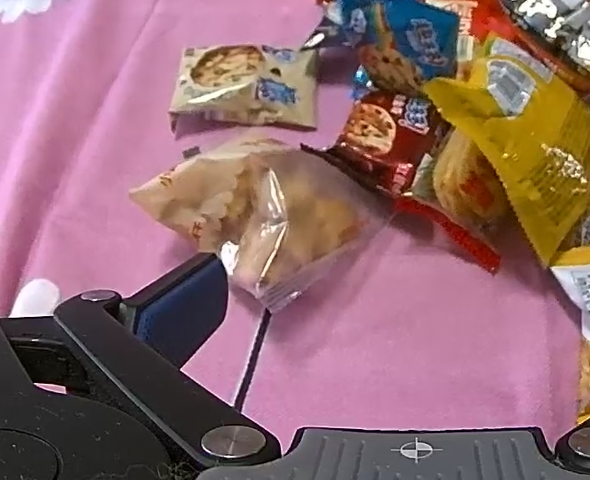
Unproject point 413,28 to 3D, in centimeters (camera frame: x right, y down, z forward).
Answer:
(5.7, -10.3, 29.0)

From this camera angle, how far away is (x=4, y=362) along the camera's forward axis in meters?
0.082

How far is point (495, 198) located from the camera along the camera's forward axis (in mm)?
287

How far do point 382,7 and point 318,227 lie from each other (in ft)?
0.367

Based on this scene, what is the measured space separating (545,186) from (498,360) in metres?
0.080

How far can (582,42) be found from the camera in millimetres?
280

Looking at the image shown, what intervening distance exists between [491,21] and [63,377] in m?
0.336

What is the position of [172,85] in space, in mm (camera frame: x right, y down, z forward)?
(-81, -96, 390)

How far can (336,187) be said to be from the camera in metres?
0.303

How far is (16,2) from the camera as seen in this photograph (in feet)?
1.565

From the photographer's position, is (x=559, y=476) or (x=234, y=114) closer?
(x=559, y=476)

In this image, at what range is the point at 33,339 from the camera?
9.5 cm

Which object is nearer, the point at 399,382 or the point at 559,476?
the point at 559,476

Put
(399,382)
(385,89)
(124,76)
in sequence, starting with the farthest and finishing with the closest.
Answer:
1. (124,76)
2. (385,89)
3. (399,382)

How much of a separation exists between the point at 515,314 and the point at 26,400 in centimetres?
24.4

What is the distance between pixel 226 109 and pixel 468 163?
5.77 inches

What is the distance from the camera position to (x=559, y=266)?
0.264 m

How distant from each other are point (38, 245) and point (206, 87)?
0.439ft

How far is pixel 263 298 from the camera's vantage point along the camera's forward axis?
9.74 inches

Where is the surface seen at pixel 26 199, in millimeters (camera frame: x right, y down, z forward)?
(-156, -17, 337)

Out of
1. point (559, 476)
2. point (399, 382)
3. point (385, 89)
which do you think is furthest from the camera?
point (385, 89)

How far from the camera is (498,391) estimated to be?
10.07 inches

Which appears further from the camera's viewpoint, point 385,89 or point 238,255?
point 385,89
